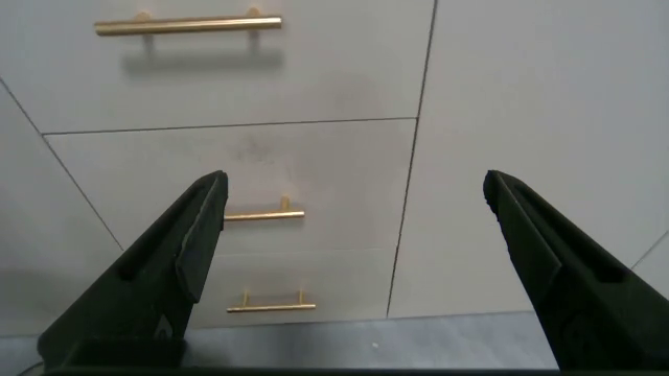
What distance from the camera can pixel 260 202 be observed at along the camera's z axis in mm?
436

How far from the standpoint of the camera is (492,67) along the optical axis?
0.322m

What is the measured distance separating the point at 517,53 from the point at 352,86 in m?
0.155

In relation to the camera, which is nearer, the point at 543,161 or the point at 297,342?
the point at 543,161

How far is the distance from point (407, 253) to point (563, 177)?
237 mm

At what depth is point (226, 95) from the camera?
0.331 m

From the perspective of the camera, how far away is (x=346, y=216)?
464 mm

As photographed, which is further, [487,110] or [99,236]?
[99,236]

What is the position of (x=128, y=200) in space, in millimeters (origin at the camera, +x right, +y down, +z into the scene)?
(-252, 15, 423)

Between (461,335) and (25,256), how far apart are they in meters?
0.795

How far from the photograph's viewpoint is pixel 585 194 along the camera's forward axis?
0.461 metres

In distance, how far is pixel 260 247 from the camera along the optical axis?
0.504 m

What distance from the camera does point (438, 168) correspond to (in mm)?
411

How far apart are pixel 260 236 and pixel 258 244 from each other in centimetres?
2.1

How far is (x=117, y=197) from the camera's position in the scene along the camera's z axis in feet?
1.379

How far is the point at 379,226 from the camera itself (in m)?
0.483

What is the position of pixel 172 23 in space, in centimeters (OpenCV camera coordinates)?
(-12.1, -12.6, 26.0)

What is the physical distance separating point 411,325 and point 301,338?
9.53 inches

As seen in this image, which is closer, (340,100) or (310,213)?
(340,100)

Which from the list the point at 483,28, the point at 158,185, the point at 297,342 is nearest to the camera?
the point at 483,28

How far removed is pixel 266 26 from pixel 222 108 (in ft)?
0.349

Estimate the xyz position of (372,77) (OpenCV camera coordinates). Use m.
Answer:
(0.039, -0.105, 0.325)

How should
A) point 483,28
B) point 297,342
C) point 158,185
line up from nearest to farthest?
point 483,28 → point 158,185 → point 297,342
